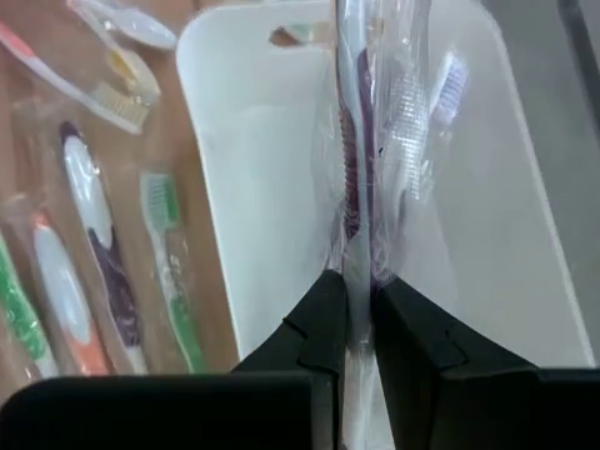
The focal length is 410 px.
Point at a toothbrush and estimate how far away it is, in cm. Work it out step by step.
Location: (159, 198)
Endpoints: (154, 172), (185, 360)
Size in pixels = sqrt((185 - 154)^2 + (360 - 172)^2) = 191 px
Physical size: about 9.6 cm
Depth = focal length * physical size / size in pixels = 410 * 9.6 / 191 = 20.6 cm
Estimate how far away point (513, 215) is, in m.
0.186
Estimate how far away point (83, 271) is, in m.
0.197
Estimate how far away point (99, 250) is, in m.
0.198
